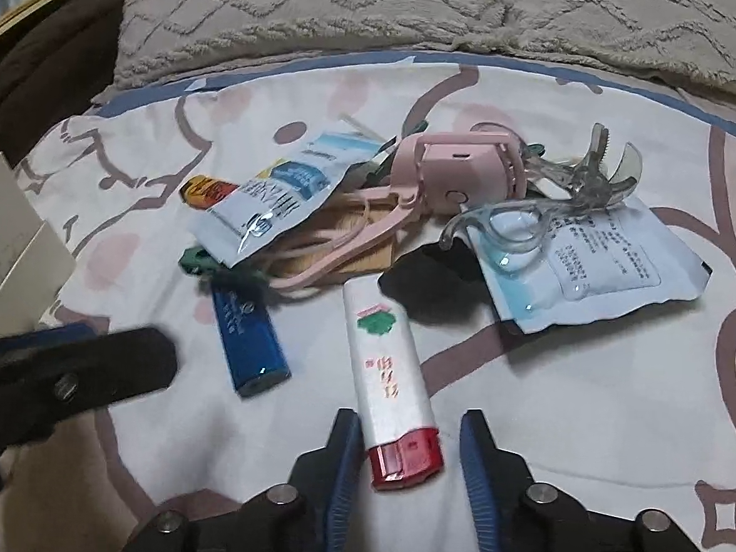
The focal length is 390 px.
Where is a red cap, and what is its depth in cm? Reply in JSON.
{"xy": [405, 459], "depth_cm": 11.1}
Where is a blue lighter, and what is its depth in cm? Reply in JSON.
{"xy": [250, 337], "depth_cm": 14.4}
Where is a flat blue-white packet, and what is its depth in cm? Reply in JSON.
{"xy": [596, 268], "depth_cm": 13.3}
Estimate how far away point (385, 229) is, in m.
0.155
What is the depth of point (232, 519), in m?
0.073
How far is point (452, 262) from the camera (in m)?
0.136
